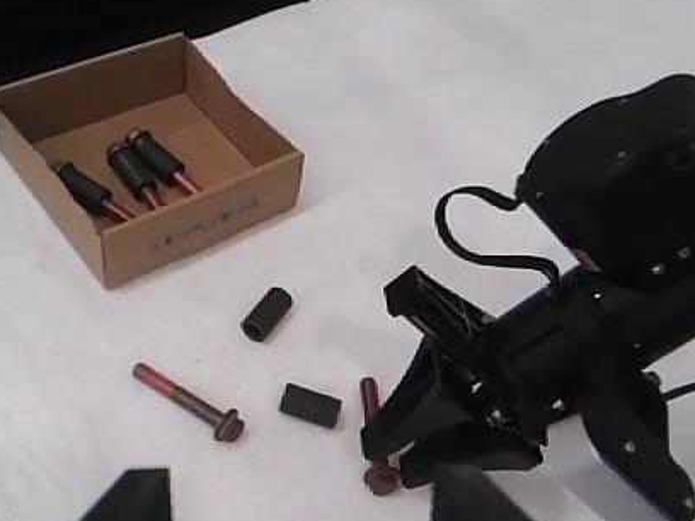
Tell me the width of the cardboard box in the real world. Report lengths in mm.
160 millimeters
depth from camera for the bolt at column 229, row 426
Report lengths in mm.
471 millimeters
